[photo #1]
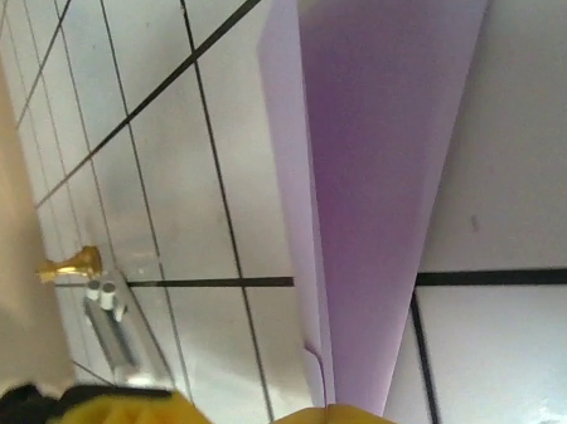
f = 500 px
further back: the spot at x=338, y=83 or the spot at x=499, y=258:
the spot at x=338, y=83
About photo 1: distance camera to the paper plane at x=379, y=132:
0.14 metres
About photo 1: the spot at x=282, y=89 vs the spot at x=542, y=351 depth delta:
0.06 metres
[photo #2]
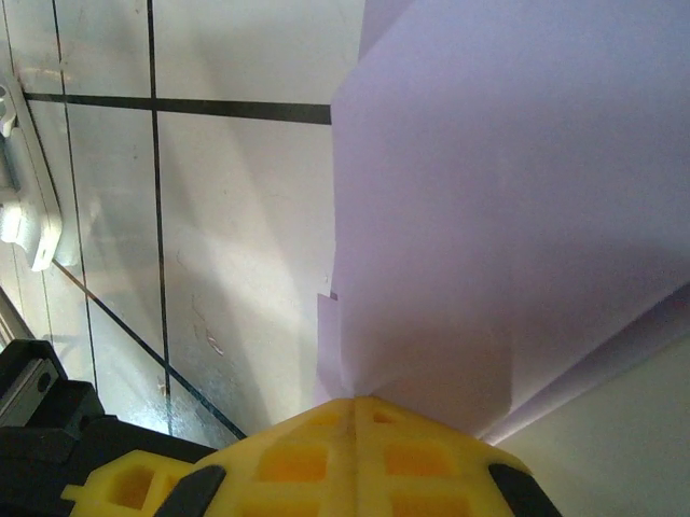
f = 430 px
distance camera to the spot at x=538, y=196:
0.06 metres
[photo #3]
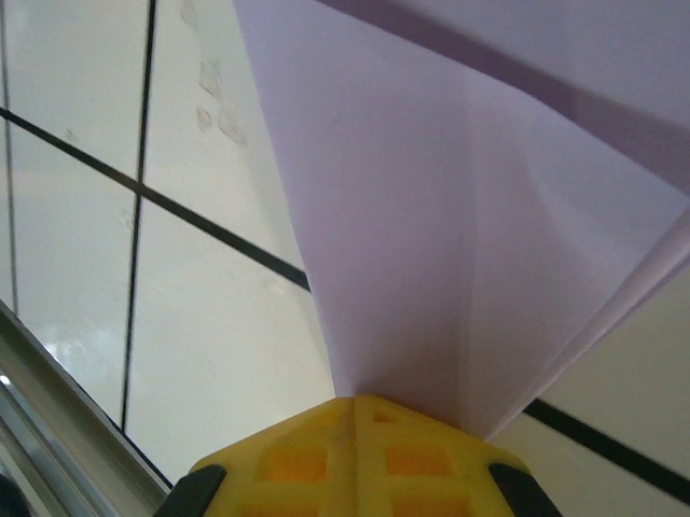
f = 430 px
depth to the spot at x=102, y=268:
0.15 metres
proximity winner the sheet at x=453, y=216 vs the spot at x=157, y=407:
the sheet at x=453, y=216
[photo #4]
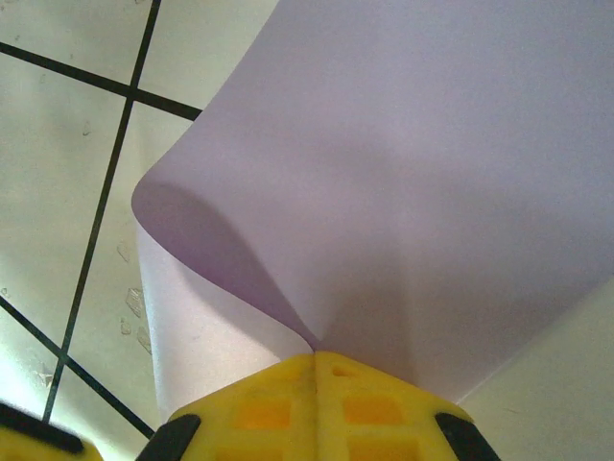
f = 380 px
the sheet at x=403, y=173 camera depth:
0.09 metres
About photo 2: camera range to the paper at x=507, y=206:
0.06 metres
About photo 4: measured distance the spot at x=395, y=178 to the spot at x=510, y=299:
0.04 metres
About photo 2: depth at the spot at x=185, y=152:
0.13 metres
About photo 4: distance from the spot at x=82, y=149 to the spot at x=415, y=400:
0.14 metres
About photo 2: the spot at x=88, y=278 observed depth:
0.23 metres
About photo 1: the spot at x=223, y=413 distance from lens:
0.26 metres
